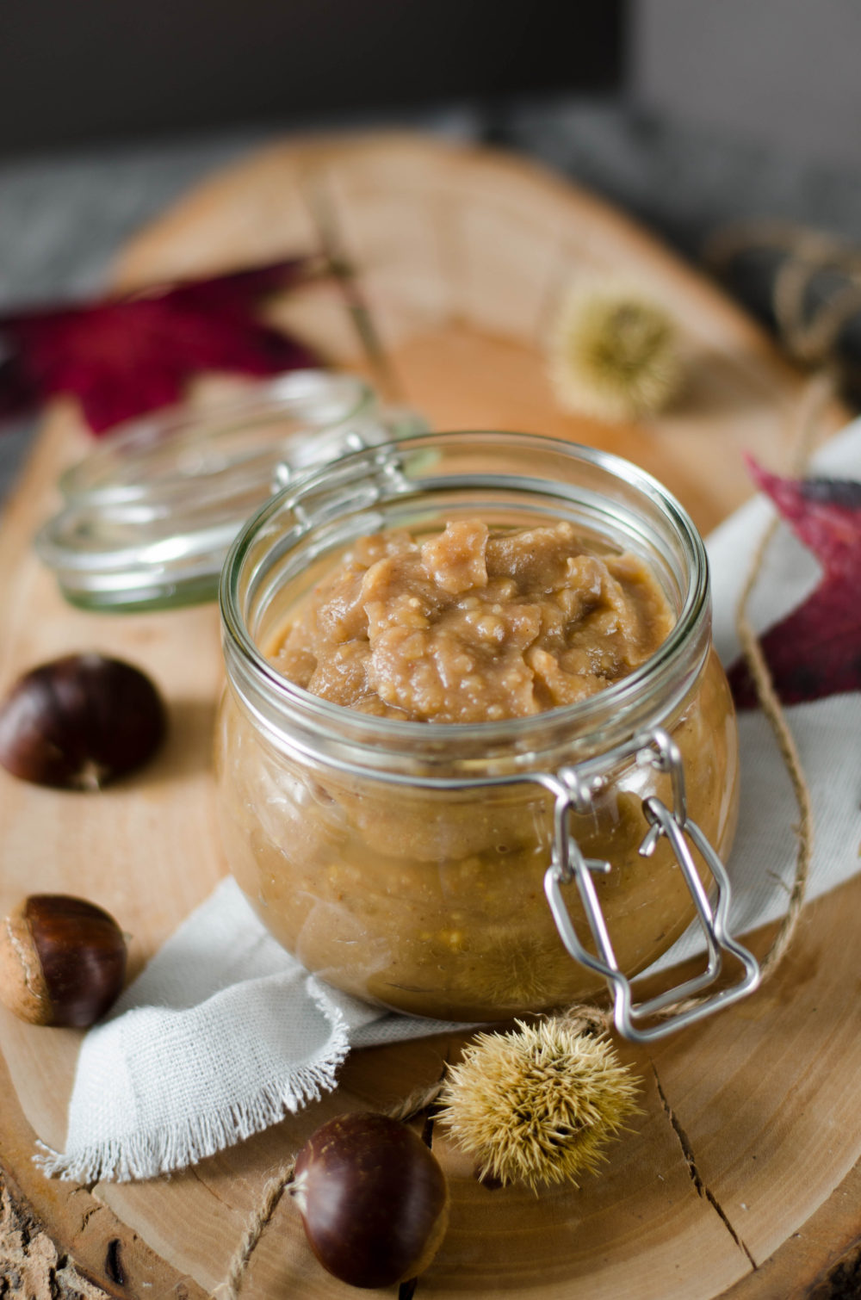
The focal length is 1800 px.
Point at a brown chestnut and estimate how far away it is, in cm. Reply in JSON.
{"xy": [371, 1198], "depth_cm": 30.1}
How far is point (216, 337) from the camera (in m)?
0.575
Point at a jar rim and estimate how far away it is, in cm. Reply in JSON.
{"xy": [484, 729], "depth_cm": 29.5}
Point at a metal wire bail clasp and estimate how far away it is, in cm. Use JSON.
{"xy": [680, 843], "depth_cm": 30.1}
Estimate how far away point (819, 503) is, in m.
0.421
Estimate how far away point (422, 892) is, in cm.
31.0
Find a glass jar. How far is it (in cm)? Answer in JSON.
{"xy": [481, 797], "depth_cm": 30.4}
